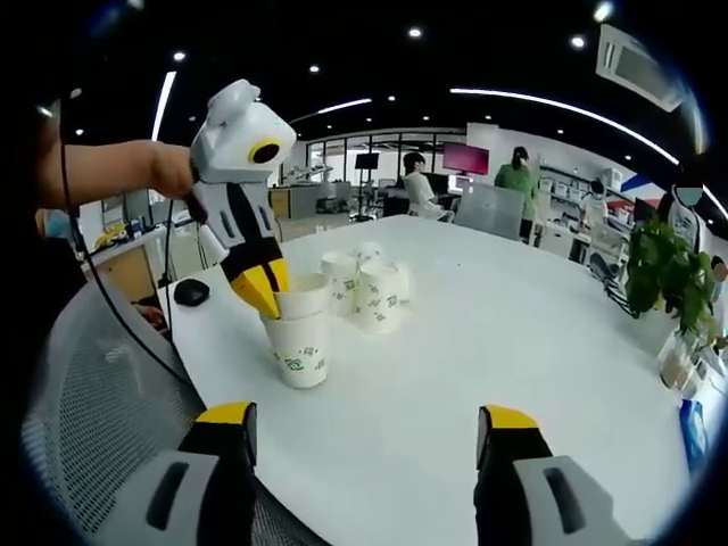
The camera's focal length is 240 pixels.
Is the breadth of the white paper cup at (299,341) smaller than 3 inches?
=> yes
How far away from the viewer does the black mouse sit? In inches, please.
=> It's roughly 15.5 inches from the lens.
